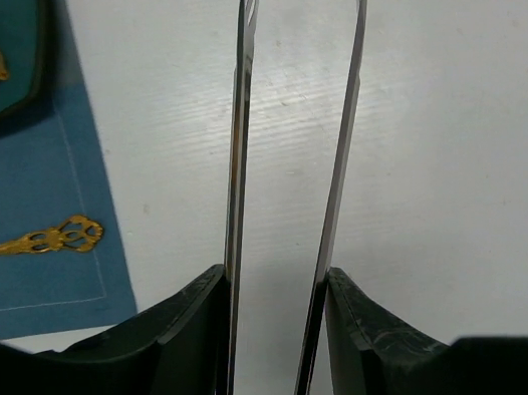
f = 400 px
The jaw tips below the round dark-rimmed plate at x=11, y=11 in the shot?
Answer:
Yes.
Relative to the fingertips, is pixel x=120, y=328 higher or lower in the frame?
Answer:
Pixel x=120, y=328 is lower in the frame.
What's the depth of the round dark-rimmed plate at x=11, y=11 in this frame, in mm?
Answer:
Approximately 231 mm.
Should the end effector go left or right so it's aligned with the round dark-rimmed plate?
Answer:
Going by the photo, left.
